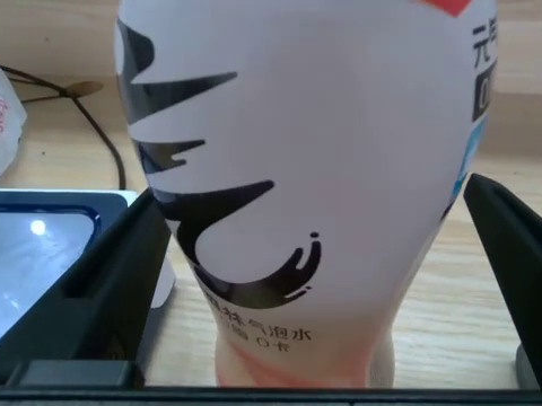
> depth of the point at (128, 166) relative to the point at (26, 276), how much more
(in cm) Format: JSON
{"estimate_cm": 18}
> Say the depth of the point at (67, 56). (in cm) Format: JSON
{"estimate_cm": 48}
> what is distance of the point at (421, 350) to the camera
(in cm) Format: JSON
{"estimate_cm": 18}
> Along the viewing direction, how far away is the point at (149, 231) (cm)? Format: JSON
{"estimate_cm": 10}
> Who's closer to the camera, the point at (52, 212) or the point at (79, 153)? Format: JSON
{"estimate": "point at (52, 212)"}
